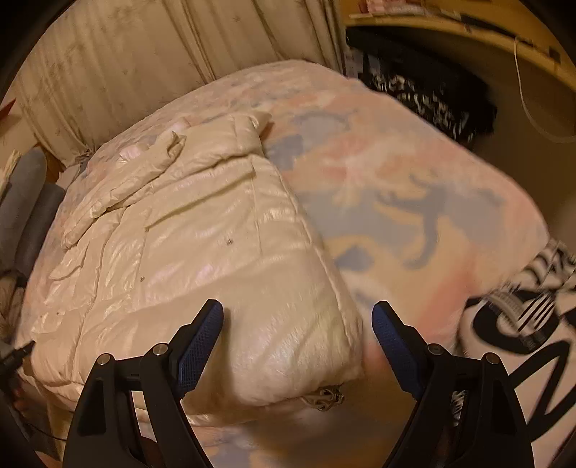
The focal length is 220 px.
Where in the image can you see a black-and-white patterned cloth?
[522, 324]

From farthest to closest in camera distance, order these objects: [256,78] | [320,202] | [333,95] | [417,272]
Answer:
[256,78] > [333,95] > [320,202] > [417,272]

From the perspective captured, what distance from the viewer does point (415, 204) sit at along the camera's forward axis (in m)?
0.31

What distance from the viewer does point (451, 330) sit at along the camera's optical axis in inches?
7.83

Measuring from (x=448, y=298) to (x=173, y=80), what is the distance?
2.00 m

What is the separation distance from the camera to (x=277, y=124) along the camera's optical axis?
1.788 feet

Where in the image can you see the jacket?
[201, 245]

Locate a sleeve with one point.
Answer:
(125,187)

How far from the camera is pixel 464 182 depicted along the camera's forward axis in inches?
12.56

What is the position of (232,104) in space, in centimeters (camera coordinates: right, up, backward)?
(-25.2, 57.5, -75.7)

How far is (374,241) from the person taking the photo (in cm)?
29.0

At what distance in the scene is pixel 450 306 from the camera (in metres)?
0.22

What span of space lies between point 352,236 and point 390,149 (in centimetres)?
24.7

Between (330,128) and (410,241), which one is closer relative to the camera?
(410,241)

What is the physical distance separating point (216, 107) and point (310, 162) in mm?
682

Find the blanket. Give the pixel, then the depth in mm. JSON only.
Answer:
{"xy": [414, 187], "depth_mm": 333}

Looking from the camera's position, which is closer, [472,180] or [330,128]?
[472,180]

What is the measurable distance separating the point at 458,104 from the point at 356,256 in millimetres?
973

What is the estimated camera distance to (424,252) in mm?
264

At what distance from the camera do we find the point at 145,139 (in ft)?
2.66

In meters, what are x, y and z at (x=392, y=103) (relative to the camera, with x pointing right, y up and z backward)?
(0.310, 0.438, -0.538)
